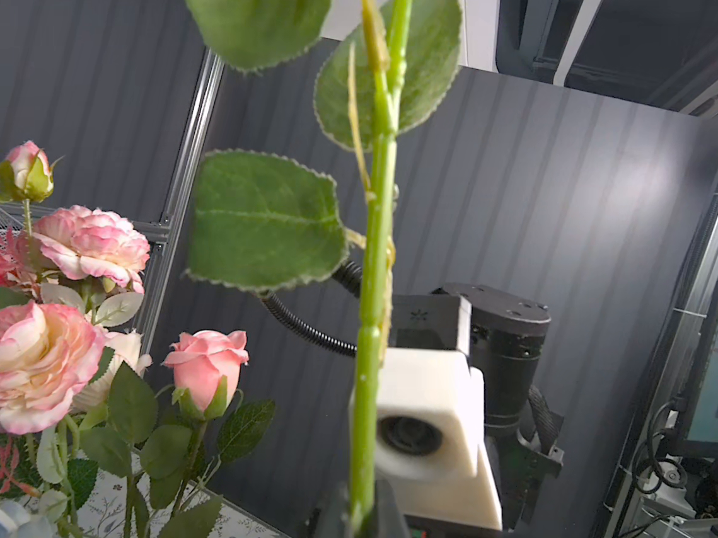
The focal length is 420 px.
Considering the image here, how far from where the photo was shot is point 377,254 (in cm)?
8.7

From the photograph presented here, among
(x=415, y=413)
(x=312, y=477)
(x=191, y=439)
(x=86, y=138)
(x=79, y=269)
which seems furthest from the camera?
(x=312, y=477)

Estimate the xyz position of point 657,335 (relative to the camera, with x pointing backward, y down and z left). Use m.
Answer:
(-0.727, 0.106, -0.510)

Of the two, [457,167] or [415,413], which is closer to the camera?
[415,413]

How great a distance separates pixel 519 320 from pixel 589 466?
0.714 meters

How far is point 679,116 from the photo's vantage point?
0.713 metres

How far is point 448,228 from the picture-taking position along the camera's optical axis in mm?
816

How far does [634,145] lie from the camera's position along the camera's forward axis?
73.1cm

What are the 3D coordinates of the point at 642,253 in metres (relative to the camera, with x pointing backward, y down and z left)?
(-0.731, -0.025, -0.488)

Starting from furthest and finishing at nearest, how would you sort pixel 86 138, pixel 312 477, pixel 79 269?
pixel 312 477
pixel 86 138
pixel 79 269

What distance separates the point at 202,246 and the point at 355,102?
0.146 ft

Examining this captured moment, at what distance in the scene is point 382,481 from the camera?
9.2 cm

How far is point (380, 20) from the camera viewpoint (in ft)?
0.284

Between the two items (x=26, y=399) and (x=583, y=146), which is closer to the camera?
(x=26, y=399)

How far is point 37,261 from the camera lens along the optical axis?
0.814 feet

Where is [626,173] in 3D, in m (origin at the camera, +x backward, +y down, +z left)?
(-0.735, -0.155, -0.464)

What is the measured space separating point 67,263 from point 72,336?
1.64 inches

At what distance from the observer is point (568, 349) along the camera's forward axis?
763 millimetres

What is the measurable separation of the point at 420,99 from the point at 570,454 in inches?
33.01

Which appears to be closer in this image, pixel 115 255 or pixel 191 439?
pixel 115 255

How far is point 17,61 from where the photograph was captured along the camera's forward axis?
1.974ft

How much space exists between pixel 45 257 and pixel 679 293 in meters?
0.858

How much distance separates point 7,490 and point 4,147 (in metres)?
0.580
